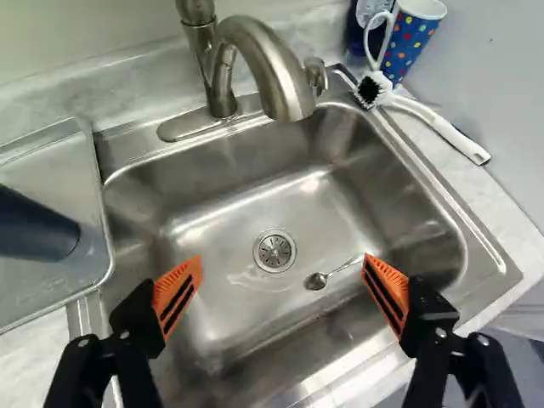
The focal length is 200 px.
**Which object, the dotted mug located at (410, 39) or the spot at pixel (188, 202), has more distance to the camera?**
the spot at pixel (188, 202)

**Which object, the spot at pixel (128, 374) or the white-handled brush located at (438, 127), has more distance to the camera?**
the white-handled brush located at (438, 127)

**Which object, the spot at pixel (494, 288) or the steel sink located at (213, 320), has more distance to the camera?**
the steel sink located at (213, 320)

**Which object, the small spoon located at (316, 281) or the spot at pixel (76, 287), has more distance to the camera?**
the small spoon located at (316, 281)

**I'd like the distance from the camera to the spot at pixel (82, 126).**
around 35.5 cm

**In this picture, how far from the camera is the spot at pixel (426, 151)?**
around 39.4 cm

